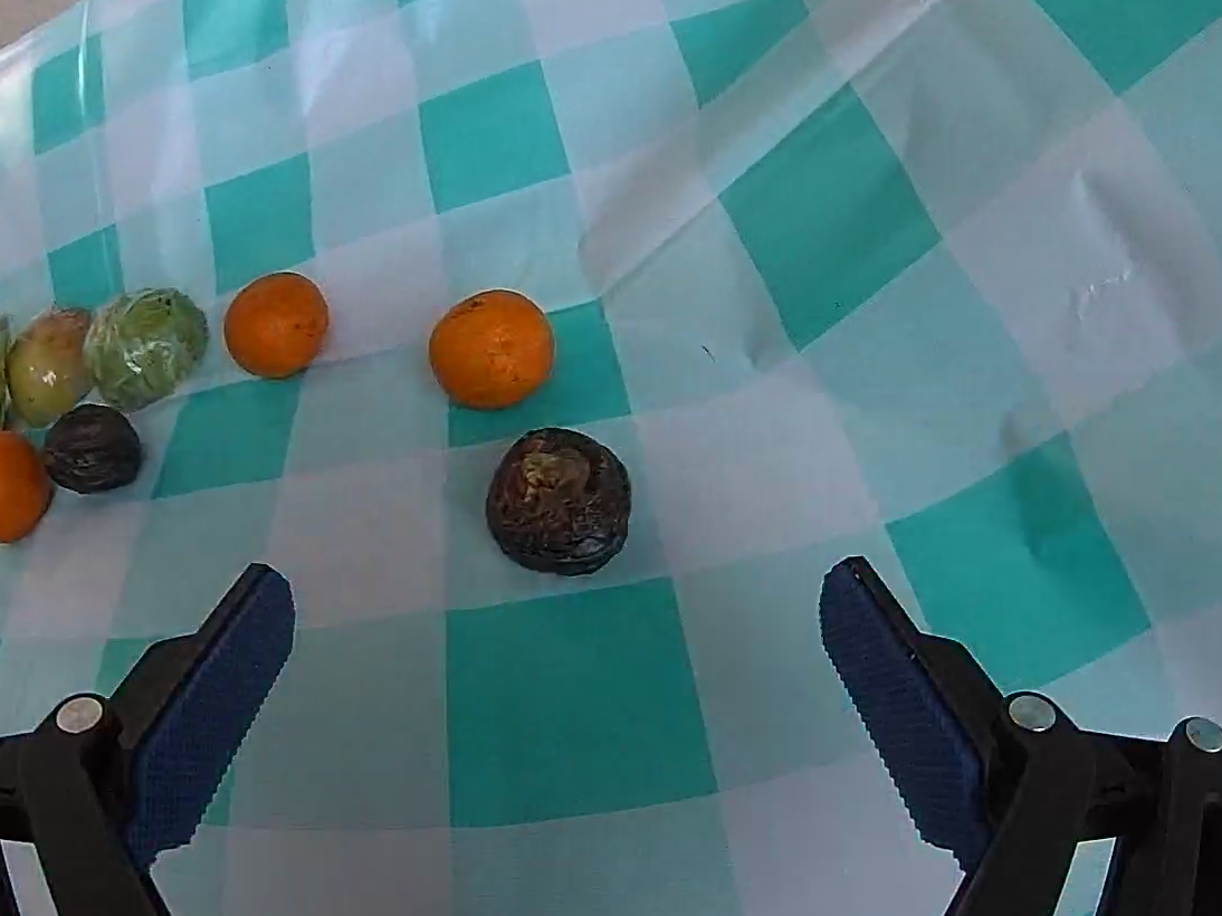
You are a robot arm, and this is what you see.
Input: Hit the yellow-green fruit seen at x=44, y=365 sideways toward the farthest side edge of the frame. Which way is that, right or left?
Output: right
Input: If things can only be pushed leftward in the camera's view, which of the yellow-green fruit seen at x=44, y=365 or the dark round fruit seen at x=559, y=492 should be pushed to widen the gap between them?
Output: the yellow-green fruit
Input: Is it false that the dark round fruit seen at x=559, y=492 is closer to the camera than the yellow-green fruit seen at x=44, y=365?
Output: no
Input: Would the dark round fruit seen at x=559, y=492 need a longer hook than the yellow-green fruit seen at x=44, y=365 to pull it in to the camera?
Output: no
